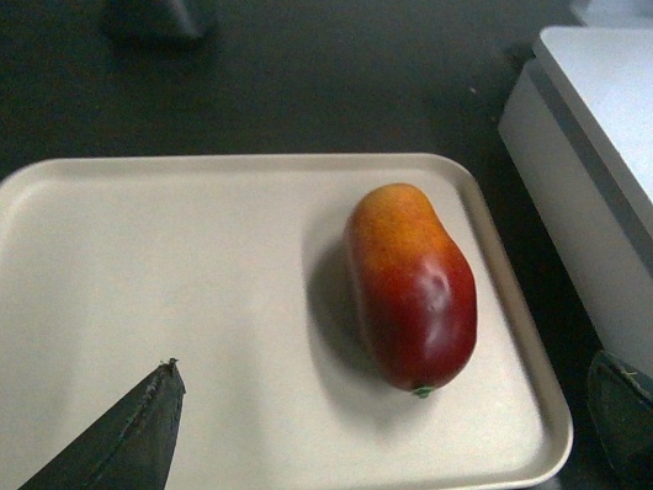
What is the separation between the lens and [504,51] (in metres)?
0.469

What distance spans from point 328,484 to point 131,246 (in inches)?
6.92

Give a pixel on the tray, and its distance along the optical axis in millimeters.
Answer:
(117, 275), 281 millimeters

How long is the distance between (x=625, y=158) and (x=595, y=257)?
0.051 m

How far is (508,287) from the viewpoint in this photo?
285mm

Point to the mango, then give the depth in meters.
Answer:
(409,287), 0.220 meters

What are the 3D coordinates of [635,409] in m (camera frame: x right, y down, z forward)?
(0.053, 0.028, 0.082)

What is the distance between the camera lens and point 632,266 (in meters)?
0.213

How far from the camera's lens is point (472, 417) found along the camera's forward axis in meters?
0.238

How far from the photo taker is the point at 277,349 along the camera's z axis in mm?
256

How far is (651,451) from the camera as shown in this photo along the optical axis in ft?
0.258

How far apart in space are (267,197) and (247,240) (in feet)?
0.127

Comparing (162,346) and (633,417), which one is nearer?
(633,417)

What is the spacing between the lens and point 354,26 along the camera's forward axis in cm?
48.0

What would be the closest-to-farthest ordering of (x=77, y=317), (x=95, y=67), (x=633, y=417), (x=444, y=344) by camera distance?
(x=633, y=417), (x=444, y=344), (x=77, y=317), (x=95, y=67)

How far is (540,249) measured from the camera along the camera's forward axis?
1.015ft

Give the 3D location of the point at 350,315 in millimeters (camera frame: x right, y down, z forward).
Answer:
(13, 39, 271)

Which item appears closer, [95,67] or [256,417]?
[256,417]

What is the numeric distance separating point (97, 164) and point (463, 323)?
0.822 feet
